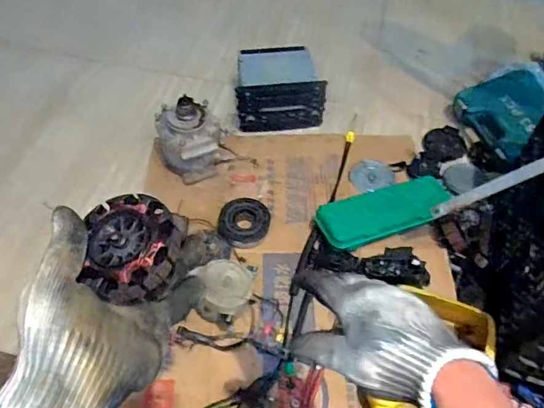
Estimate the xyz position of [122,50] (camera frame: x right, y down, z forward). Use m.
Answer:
(-0.462, -0.473, 1.497)

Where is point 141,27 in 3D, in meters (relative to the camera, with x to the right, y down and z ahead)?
(-0.414, -0.559, 1.537)

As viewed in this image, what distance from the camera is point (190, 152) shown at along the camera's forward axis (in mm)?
1026

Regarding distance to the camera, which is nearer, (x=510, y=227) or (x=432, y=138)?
(x=510, y=227)

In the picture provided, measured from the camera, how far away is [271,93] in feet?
3.767

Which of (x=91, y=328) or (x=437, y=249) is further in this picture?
(x=437, y=249)

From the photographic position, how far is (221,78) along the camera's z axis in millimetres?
1348

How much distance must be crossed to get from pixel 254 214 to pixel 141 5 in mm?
988

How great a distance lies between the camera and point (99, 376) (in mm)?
297

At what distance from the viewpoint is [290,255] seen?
38.66 inches

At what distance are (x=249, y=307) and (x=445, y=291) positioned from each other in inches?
14.22

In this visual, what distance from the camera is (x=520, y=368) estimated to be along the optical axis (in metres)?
0.764

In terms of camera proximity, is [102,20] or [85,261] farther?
[102,20]

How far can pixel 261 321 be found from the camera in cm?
88.6

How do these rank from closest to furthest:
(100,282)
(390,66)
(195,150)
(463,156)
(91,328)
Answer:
(91,328)
(100,282)
(195,150)
(463,156)
(390,66)

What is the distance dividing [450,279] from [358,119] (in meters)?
0.487

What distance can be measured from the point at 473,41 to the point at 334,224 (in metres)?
0.870

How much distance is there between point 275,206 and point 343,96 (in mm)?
413

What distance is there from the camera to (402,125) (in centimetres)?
124.9

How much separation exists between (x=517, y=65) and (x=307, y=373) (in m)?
1.066

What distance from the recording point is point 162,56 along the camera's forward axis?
1417 millimetres

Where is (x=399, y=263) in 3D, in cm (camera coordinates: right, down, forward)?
(23.7, 11.1, 90.3)

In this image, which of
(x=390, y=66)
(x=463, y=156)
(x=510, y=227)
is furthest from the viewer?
(x=390, y=66)
